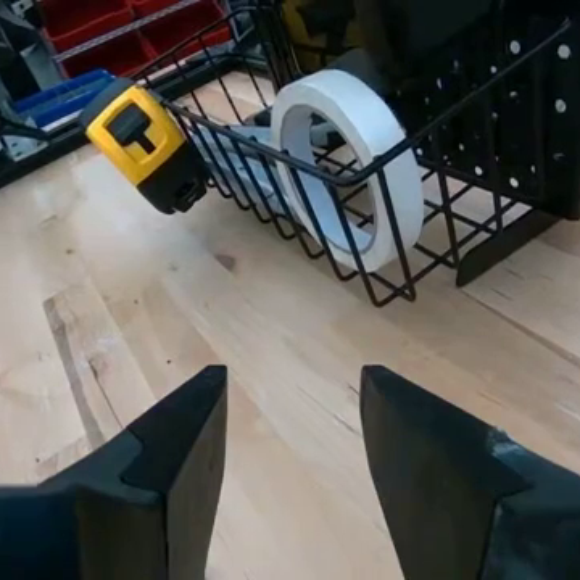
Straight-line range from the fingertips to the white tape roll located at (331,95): fourteen centimetres.
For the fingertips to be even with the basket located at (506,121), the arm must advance seventeen centimetres.
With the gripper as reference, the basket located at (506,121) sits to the right.
